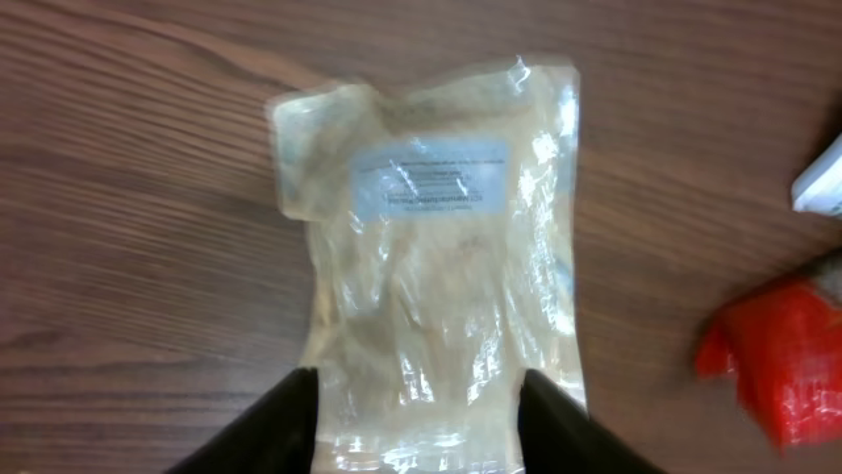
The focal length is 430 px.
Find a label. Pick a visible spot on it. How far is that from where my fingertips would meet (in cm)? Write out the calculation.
Where the fingertips would meet: pixel (416, 391), depth ≈ 9.5 cm
Label: pixel (419, 177), depth ≈ 21.2 cm
Forward = object depth − fingertip depth = 21.2 − 9.5 = 11.7 cm
Right of the fingertips ≈ 0.1 cm
Down from the fingertips ≈ -6.3 cm
Total distance = √(forward² + right² + down²) = √(11.7² + 0.1² + (-6.3)²) = 13.3 cm
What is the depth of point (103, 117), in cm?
20.7
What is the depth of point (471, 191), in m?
0.215
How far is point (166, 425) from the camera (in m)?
0.238
